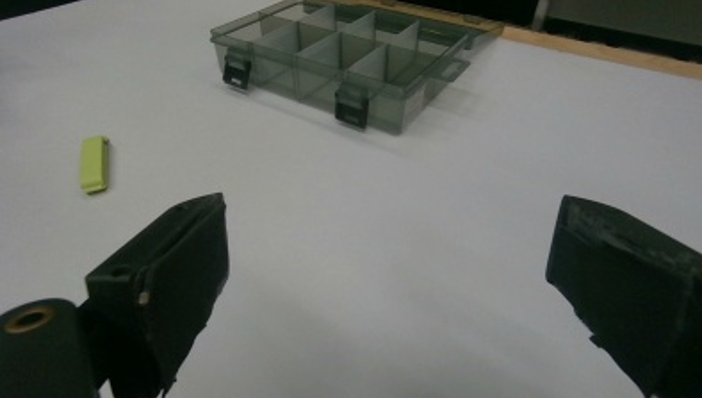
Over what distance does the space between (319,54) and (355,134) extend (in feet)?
0.284

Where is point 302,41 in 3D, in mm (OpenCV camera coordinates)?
(-47, -151, 371)

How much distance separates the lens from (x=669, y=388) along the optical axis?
0.064m

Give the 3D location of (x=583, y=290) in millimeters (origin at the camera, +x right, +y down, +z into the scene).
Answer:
(48, 19, 80)

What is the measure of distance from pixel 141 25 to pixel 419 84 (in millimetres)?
375

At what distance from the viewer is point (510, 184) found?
25.3 centimetres

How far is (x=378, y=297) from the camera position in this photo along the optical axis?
196mm

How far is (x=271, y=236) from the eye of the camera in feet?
0.736

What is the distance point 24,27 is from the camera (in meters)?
0.461

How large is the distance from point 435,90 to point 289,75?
12.3cm

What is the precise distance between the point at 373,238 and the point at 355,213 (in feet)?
0.072

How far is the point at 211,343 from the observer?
17.9cm

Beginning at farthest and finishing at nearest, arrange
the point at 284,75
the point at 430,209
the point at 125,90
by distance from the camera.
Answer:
the point at 125,90 → the point at 284,75 → the point at 430,209

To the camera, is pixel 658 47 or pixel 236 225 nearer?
pixel 236 225

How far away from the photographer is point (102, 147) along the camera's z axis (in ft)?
0.885

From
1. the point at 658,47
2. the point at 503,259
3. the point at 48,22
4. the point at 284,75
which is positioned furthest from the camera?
the point at 658,47

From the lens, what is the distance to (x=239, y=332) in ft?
0.599

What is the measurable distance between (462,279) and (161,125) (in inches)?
10.01

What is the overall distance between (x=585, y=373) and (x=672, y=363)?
4.94 inches

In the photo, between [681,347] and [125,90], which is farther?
[125,90]

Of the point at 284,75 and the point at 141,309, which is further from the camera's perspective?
the point at 284,75

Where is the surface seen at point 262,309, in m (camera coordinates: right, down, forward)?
(-0.043, 0.054, 0.191)

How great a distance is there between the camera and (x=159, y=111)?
321 millimetres
